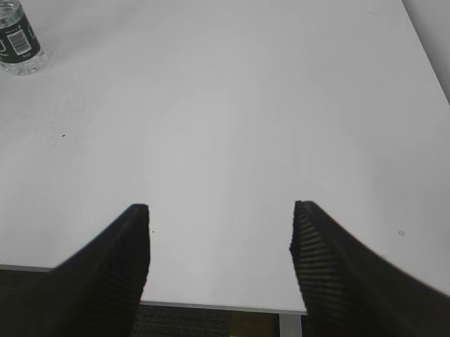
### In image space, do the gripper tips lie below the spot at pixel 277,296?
no

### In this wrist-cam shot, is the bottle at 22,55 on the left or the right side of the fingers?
left

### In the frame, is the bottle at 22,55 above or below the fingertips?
above

